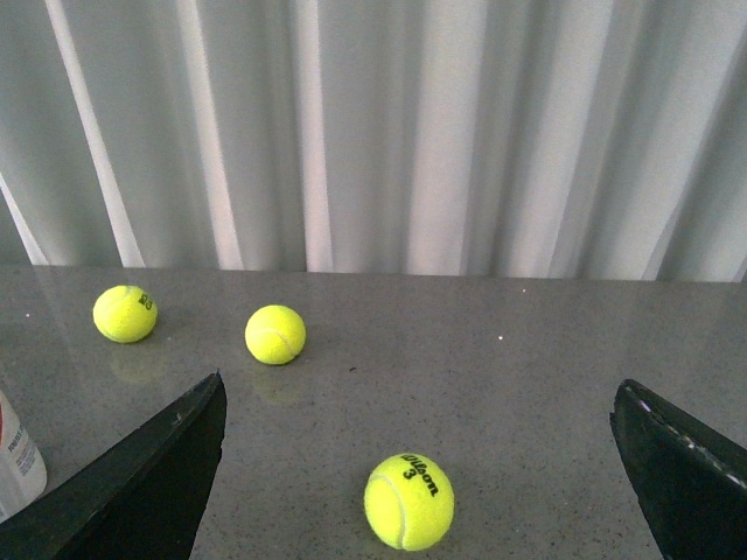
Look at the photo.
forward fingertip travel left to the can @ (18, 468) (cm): 16
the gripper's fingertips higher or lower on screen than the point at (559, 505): higher
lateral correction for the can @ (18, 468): left
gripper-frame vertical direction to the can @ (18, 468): down
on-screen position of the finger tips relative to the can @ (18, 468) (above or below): above
